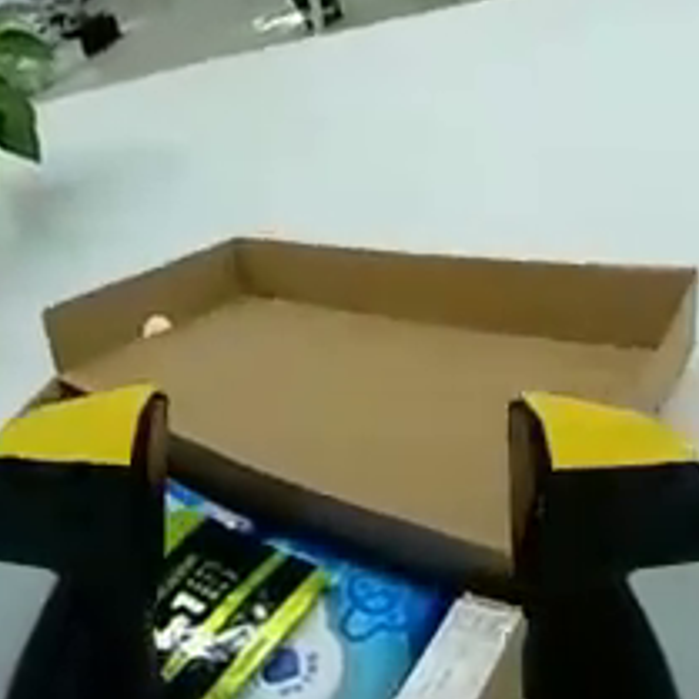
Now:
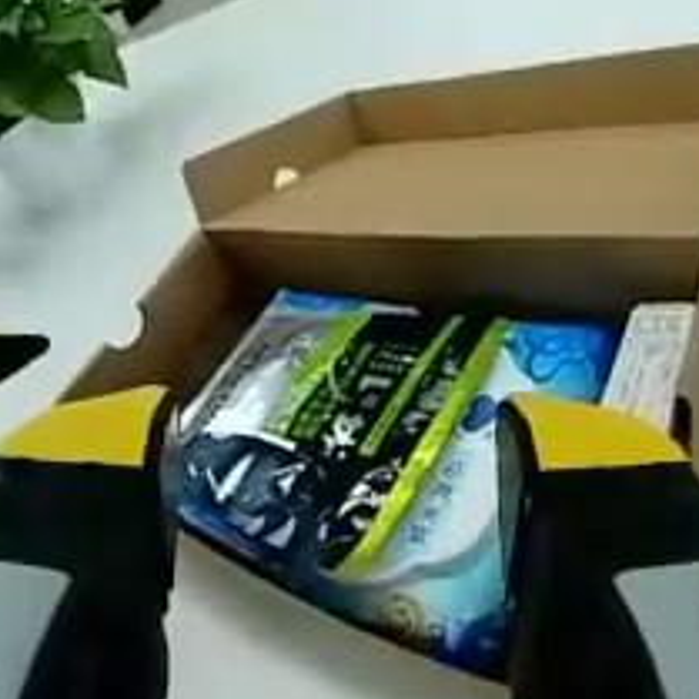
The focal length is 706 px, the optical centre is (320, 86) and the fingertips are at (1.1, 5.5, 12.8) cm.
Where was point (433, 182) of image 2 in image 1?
[308, 364]
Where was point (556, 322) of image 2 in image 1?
[385, 575]
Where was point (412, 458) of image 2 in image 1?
[208, 694]
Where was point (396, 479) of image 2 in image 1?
out of view
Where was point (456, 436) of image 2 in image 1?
[253, 682]
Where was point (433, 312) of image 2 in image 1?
[265, 531]
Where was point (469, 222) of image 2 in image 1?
[315, 448]
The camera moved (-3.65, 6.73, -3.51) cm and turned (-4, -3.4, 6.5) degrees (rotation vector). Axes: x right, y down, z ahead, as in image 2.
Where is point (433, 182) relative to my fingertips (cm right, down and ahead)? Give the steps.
Same point in image 1: (308, 364)
Lens distortion: too large to triangulate
Depth by eye: about 38.3 cm
Right of the camera = (x - centre x) * depth / focal length = (433 - 320) * 38.3 / 706 = 6.1 cm
Down from the camera = (y - centre y) * depth / focal length = (182 - 86) * 38.3 / 706 = 5.2 cm
Offset = (right, down, depth) - fingertips = (6.1, 5.2, 38.3) - (1.1, 5.5, 12.8) = (5.0, -0.3, 25.5) cm
Between the fingers? no
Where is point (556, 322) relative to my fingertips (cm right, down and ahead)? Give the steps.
Same point in image 1: (385, 575)
Lens distortion: too large to triangulate
Depth by eye: about 26.0 cm
Right of the camera: about 9.4 cm
Down from the camera: about 9.5 cm
Offset = (right, down, depth) - fingertips = (9.4, 9.5, 26.0) - (1.1, 5.5, 12.8) = (8.3, 4.0, 13.2) cm
Between the fingers? no
